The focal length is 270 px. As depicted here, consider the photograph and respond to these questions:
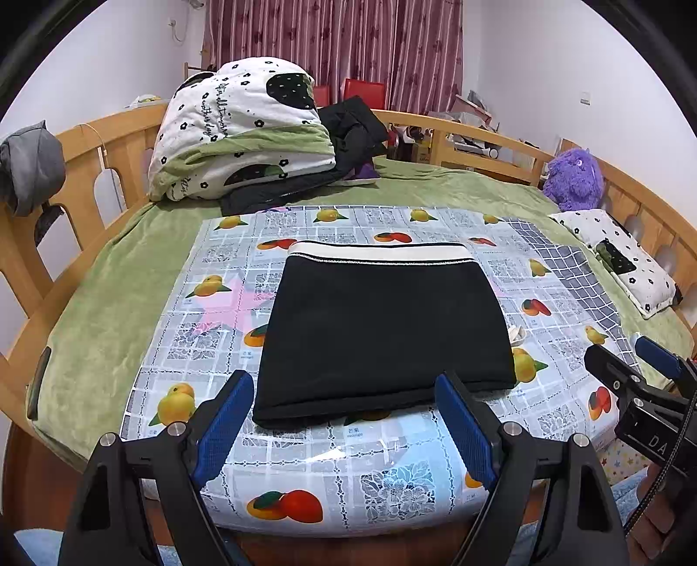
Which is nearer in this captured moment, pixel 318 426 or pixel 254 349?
pixel 318 426

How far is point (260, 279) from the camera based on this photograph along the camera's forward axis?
466mm

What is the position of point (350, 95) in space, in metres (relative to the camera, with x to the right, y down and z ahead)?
(0.061, -1.713, 1.733)

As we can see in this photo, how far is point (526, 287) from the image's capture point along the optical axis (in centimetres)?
48.9

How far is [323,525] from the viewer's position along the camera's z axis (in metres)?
0.213

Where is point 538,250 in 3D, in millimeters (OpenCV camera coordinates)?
(548, -150, 603)

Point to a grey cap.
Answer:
[31,165]

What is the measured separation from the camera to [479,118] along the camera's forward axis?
1.611 metres

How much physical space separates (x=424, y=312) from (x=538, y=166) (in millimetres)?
1452

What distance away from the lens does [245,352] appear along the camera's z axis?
34.7cm

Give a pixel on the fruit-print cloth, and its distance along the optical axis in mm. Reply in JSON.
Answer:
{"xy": [314, 469], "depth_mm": 242}

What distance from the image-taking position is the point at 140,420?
0.248 m

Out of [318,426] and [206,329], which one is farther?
[206,329]

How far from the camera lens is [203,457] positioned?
6.2cm

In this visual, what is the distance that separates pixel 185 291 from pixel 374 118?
2.737ft

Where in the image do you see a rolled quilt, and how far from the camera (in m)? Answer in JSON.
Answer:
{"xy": [239, 130], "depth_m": 0.598}

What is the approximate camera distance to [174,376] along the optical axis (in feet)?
0.995

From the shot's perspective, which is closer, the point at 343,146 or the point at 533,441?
the point at 533,441

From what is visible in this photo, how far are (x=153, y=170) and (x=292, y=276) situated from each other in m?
0.717

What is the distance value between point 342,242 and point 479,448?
1.680ft
